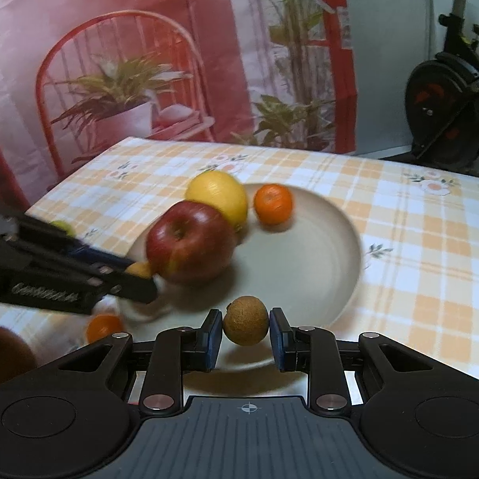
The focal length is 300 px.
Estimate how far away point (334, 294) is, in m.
0.204
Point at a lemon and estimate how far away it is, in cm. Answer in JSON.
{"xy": [216, 189], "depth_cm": 24.8}
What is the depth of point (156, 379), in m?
0.066
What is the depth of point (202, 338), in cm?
9.8
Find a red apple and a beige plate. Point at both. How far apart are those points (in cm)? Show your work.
Red apple: pixel (190, 244), depth ≈ 19.4 cm
Beige plate: pixel (303, 267), depth ≈ 22.9 cm
Difference in the image plane ≈ 8.4 cm
Depth difference = 22.9 − 19.4 = 3.5 cm
Straight-line distance = √(difference in the image plane² + depth difference²) = √(8.4² + 3.5²) = 9.1 cm
